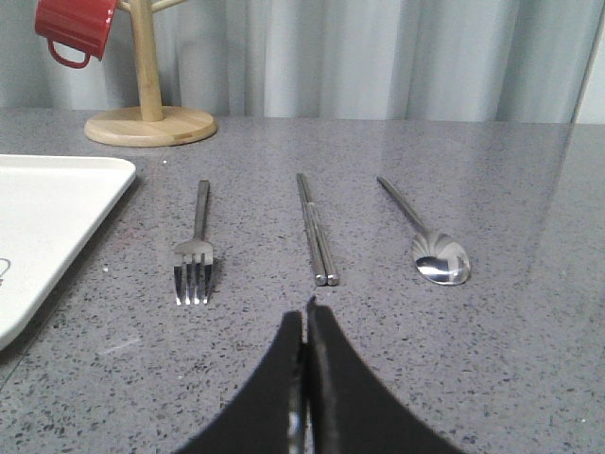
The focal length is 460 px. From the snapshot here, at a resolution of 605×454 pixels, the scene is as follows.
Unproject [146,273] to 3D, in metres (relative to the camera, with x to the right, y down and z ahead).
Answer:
(-0.094, 0.036, 0.289)

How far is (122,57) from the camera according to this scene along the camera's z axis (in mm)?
622

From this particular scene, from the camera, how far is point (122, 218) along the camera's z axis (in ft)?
1.169

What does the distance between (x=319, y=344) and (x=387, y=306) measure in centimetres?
18.3

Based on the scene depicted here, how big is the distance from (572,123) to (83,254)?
671mm

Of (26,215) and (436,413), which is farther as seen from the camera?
(26,215)

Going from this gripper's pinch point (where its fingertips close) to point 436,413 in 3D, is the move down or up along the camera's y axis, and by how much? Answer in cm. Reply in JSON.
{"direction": "down", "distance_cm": 5.3}

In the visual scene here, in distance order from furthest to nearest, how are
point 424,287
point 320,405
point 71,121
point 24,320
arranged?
point 71,121, point 424,287, point 24,320, point 320,405

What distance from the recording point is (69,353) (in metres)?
0.226

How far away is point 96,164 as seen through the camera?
0.432 meters

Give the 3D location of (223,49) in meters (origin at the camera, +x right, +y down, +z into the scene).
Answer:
(-0.101, -0.222, 0.623)

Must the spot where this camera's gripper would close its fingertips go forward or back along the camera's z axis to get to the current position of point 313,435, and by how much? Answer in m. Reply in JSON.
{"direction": "back", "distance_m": 0.022}

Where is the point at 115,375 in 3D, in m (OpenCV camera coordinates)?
(-0.084, 0.073, 0.214)

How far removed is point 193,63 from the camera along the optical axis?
61.9cm

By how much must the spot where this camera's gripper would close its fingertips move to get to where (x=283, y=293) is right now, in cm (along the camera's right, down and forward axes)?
(-1.3, 1.4, 15.9)

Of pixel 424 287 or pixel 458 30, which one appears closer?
pixel 424 287

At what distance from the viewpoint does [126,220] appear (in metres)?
0.352

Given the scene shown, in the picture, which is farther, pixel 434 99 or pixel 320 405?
pixel 434 99

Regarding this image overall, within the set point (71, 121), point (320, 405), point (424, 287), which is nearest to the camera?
point (320, 405)

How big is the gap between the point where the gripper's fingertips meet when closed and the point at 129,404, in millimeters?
122

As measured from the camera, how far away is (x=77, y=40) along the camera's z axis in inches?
18.93

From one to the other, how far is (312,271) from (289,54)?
1.311 feet

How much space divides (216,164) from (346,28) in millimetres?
275

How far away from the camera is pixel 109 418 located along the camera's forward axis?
193 millimetres

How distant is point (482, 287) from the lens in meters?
0.290

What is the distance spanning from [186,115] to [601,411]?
510 millimetres

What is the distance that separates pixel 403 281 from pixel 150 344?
0.153 m
